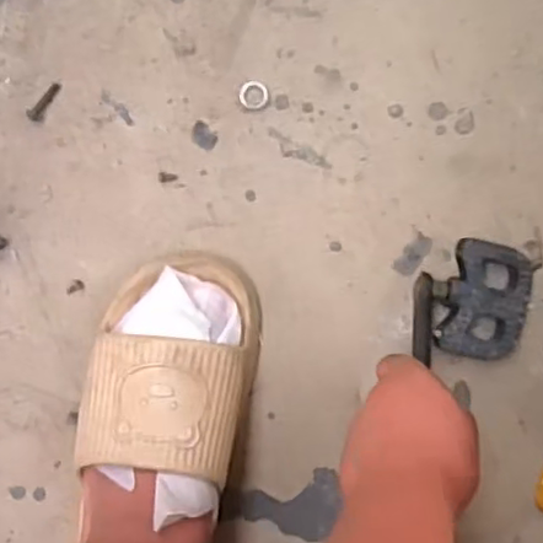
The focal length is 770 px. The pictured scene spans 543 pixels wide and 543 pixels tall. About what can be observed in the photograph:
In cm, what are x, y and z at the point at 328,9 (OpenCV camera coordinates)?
(4.3, -19.8, 58.1)

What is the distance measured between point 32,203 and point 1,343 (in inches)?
4.35

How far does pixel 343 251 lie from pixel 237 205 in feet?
0.29

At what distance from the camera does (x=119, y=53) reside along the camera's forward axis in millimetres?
576

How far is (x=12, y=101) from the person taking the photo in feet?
1.89

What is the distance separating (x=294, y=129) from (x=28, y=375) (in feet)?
0.91

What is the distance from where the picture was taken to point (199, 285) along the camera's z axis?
1.803 ft

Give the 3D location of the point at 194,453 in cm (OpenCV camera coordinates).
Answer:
(-5.1, 12.1, 50.9)

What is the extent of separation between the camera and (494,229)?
0.59 metres

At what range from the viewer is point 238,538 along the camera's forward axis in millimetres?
599

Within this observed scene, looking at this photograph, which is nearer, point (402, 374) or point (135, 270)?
point (402, 374)

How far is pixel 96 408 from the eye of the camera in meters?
0.53

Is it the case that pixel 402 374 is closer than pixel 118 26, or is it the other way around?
pixel 402 374

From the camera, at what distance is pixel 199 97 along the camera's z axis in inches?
22.84

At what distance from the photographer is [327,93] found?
58.5 centimetres

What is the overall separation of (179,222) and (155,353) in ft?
0.35

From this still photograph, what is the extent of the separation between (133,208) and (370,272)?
0.19m

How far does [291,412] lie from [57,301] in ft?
0.65

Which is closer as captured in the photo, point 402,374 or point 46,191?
point 402,374

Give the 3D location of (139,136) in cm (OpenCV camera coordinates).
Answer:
(-10.1, -10.3, 57.8)

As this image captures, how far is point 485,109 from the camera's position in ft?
1.94
